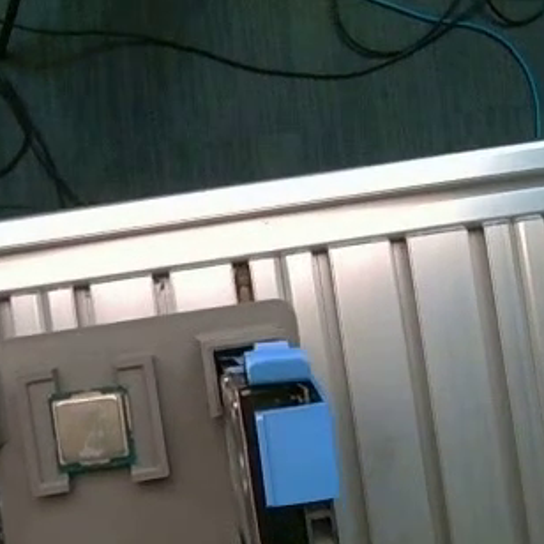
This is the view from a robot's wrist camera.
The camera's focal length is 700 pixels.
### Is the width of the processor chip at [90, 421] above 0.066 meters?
no

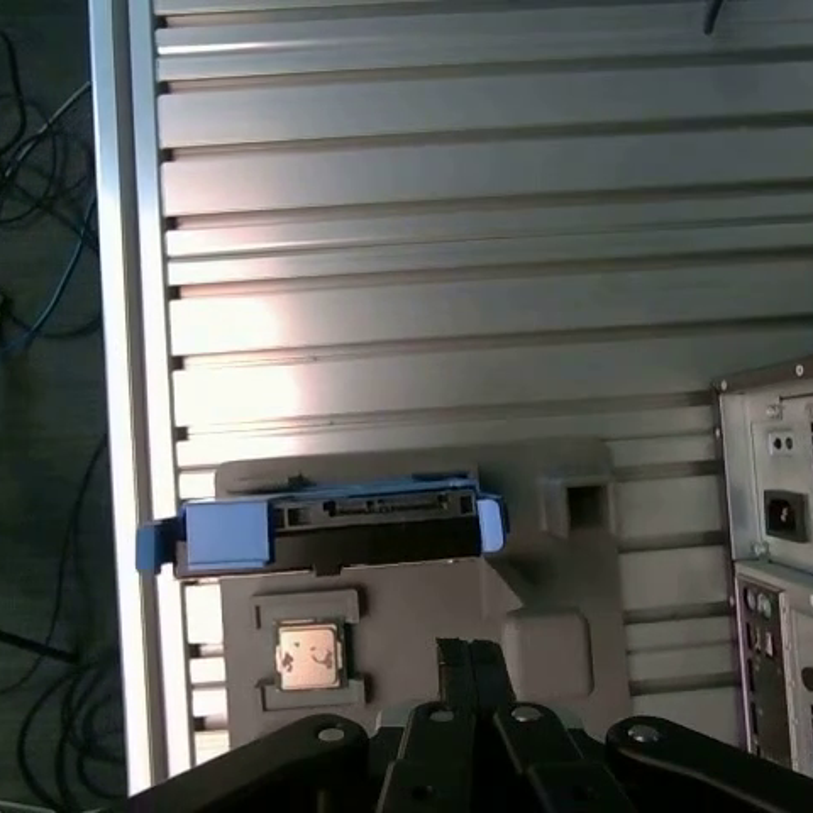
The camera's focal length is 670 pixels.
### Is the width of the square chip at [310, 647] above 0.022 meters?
yes

